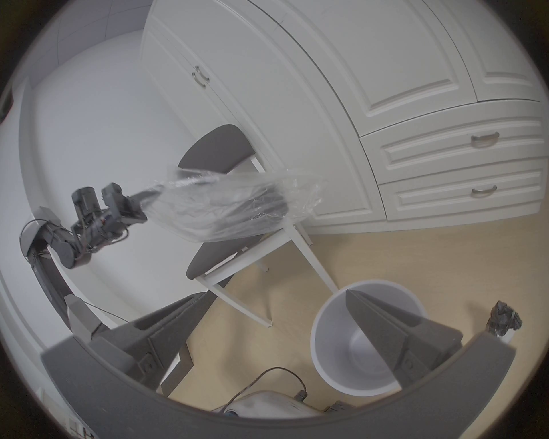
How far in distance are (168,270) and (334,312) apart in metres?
0.993

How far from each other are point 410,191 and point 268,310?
31.23 inches

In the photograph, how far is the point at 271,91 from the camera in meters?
0.417

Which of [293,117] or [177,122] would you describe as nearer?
[293,117]

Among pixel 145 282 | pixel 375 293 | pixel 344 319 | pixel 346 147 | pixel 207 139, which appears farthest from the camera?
pixel 145 282

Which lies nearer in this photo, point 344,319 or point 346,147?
point 344,319

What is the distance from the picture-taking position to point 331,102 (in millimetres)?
359

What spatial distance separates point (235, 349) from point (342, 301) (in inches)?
24.43

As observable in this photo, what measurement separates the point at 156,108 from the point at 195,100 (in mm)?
414

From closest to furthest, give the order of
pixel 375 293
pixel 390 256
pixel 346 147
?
pixel 375 293
pixel 346 147
pixel 390 256

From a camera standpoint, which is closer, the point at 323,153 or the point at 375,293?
the point at 375,293

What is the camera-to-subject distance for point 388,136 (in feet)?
1.093

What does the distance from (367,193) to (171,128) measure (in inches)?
46.75

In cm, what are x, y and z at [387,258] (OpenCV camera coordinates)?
(45.4, 15.2, 49.7)

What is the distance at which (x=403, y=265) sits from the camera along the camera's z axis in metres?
0.429

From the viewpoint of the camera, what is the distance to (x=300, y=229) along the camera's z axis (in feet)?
2.729

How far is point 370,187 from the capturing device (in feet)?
1.608

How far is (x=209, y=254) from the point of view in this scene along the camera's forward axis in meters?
0.391

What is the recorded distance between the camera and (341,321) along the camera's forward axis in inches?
12.75

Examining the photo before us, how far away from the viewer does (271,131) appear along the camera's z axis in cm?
54.4

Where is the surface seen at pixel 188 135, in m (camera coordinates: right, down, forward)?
(-0.590, -0.577, 0.838)

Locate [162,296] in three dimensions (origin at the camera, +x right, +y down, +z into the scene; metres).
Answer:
(-0.735, 0.499, 0.761)

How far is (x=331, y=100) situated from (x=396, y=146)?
0.782 feet
